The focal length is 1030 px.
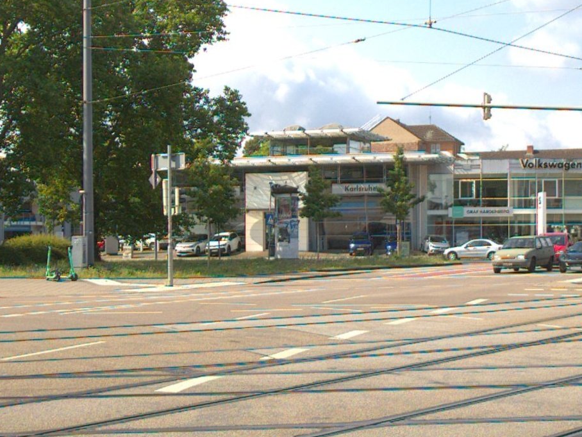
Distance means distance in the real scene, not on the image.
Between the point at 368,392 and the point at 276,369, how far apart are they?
2110mm

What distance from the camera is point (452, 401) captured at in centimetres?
953

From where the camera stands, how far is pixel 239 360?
13.1 m

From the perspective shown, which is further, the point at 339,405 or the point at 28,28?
the point at 28,28

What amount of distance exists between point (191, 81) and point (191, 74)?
5.12 m

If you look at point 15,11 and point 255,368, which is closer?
point 255,368

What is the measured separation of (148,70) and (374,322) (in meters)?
41.4

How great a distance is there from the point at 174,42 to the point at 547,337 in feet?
156

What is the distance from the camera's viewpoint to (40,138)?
52.5 metres

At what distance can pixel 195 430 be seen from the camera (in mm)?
8288

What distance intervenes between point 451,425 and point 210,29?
5627 centimetres

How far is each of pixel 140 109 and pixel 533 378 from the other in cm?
4716

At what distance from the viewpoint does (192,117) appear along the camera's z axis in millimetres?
59695

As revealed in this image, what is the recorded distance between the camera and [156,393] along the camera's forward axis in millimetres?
10294

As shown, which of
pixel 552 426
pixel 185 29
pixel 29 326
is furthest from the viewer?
pixel 185 29

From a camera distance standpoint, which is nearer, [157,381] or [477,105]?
[157,381]

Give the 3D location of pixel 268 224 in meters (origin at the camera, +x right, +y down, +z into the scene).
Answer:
(-1.50, 0.41, 70.41)

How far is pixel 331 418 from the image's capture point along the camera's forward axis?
344 inches

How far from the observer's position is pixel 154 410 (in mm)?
9277

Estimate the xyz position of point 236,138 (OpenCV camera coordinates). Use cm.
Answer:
(-326, -461, 6227)

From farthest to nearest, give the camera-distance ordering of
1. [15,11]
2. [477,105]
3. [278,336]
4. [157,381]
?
[15,11]
[477,105]
[278,336]
[157,381]

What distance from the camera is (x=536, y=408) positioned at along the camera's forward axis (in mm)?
9187

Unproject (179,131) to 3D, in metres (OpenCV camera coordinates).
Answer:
(-6.21, -4.65, 57.78)
